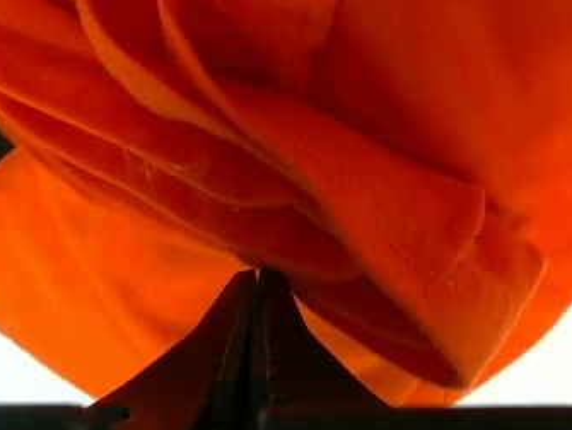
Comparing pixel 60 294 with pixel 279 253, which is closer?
pixel 279 253

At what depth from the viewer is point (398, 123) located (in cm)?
13.4

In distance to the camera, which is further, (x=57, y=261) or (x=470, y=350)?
(x=57, y=261)

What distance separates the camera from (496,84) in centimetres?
12.5

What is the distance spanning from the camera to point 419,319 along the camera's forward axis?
0.12m

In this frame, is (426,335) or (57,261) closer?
(426,335)

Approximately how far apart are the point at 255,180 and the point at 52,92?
48 mm

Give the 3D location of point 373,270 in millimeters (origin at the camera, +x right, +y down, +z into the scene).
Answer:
(15, 10, 120)

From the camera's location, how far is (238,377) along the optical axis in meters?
0.09

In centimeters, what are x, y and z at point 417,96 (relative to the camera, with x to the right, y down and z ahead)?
(2.5, -2.3, 12.9)

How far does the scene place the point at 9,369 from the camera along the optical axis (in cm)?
32.1

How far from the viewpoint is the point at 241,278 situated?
5.35 inches

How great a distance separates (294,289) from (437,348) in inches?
1.25

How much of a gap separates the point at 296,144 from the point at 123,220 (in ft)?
0.23

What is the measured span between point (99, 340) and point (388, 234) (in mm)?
118

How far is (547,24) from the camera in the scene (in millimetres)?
116

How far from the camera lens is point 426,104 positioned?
0.13 meters

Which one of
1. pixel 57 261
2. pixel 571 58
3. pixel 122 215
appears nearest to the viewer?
pixel 571 58

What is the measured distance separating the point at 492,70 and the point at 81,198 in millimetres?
111

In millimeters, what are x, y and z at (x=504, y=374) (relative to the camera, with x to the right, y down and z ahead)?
(61, 44, 188)

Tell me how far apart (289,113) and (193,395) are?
0.06m

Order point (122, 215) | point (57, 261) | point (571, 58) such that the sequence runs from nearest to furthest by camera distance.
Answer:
1. point (571, 58)
2. point (122, 215)
3. point (57, 261)

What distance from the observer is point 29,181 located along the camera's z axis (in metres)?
0.19
